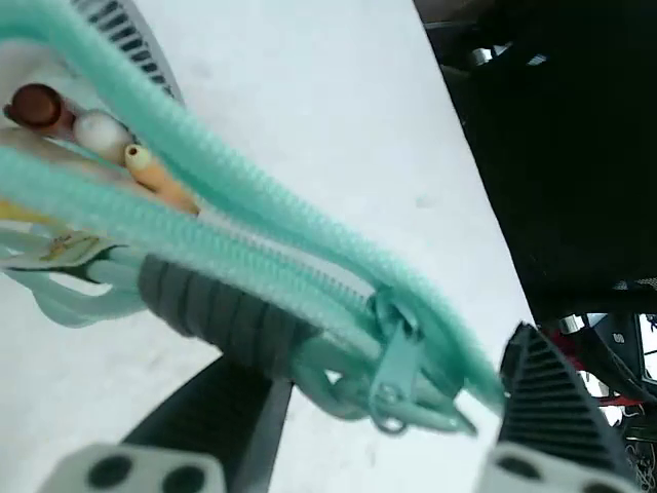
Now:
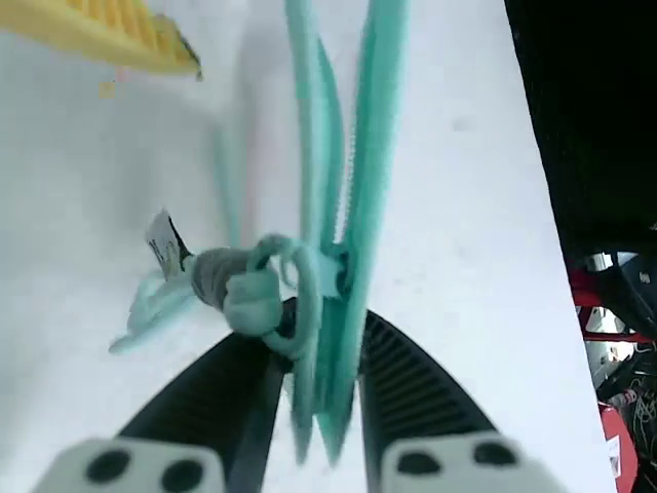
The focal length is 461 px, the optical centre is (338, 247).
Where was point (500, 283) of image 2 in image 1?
[490, 334]
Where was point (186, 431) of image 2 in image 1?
on the gripper
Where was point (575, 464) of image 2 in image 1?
out of view
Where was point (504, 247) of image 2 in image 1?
[491, 297]
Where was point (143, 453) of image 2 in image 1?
on the gripper
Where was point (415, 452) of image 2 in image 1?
on the gripper
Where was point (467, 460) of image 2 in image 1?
on the gripper
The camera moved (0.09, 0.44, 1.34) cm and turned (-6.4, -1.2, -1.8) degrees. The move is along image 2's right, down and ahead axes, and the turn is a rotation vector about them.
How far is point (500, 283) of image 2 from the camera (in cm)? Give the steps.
Match in image 1: (490, 334)
Lens distortion: small
Without the rotation = (490, 334) rotated by (6.4, 1.2, 1.8) degrees = (496, 287)
Parallax in x = 496 - 500 = -4 px, too small to triangulate
Estimated depth ≈ 43.5 cm
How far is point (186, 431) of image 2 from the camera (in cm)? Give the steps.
Match in image 1: it moves with the camera, so can't triangulate
Estimated depth ≈ 8.4 cm
